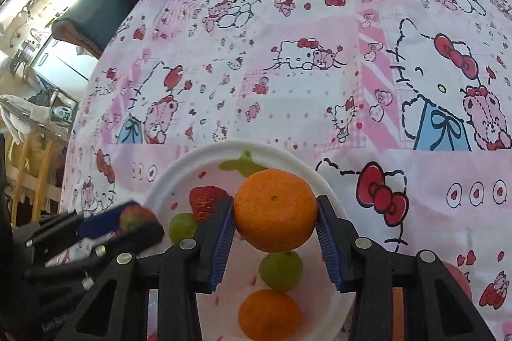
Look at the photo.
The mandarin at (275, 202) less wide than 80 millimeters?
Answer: Yes
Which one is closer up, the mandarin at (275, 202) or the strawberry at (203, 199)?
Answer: mandarin
